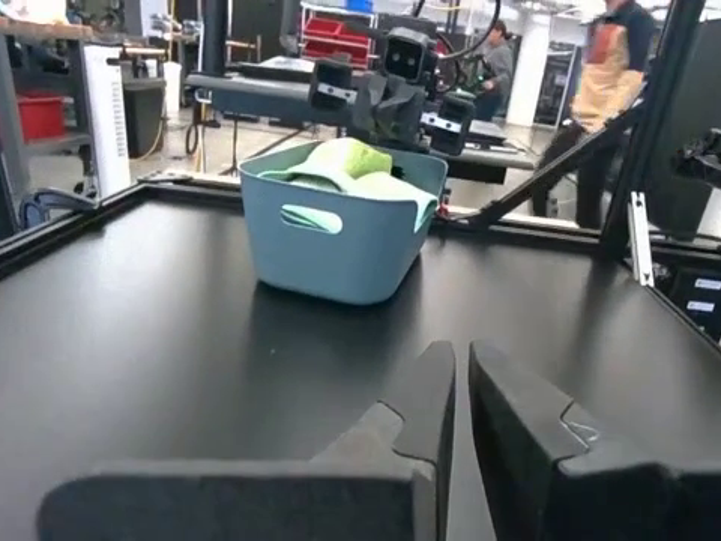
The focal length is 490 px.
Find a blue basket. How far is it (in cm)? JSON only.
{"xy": [347, 265], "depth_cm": 46.3}
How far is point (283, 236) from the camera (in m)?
0.465
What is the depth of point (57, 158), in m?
3.223
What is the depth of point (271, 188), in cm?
44.5
